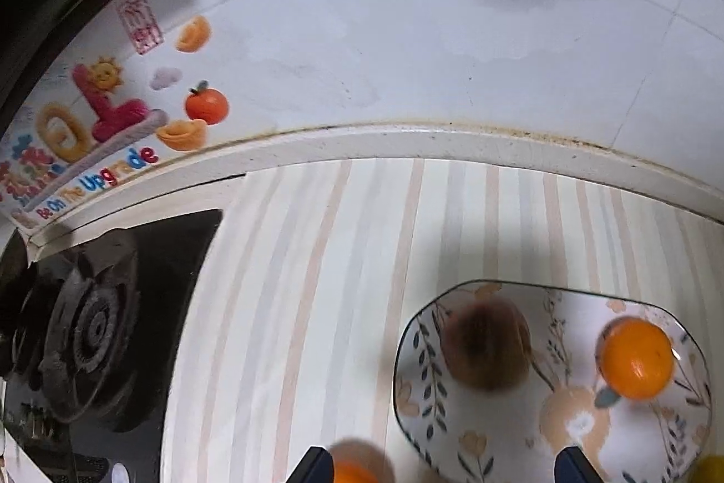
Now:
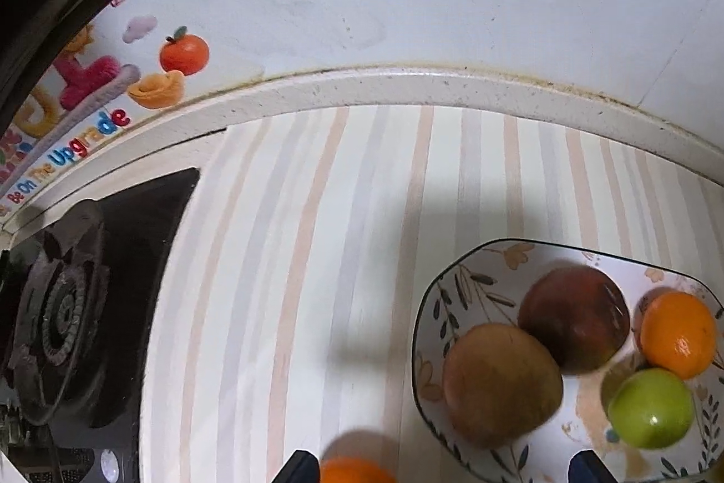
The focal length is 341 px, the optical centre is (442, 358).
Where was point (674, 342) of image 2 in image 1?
[628, 366]
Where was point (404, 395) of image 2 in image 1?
[389, 409]
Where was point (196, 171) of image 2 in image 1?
[219, 212]
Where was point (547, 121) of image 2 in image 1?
[526, 168]
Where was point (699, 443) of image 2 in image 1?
[664, 459]
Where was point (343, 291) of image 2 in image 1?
[342, 323]
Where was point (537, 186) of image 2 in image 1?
[513, 229]
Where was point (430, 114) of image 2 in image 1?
[421, 166]
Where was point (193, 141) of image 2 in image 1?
[216, 183]
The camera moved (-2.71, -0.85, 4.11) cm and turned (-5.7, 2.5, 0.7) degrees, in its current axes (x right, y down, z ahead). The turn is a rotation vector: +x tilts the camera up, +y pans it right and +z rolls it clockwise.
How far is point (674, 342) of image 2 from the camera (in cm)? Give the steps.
Same point in image 1: (628, 366)
Lens distortion: too large to triangulate
Depth ≈ 18.5 cm
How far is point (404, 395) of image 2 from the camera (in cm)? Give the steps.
Same point in image 1: (389, 409)
Lens distortion: small
With the camera's turn undone = (389, 409) rotated by (5.7, -2.5, -0.7) degrees = (375, 376)
Disparity in x = 375 - 404 = -29 px
Pixels from centre = 375 - 442 = -67 px
Depth = (focal length · move right - pixels from centre · move ahead) / disparity = (341 · (-2.71) - (-67) · 4.11) / (-29) = (-924.11 - (-275.37)) / (-29) = -648.74 / (-29) = 22.4 cm
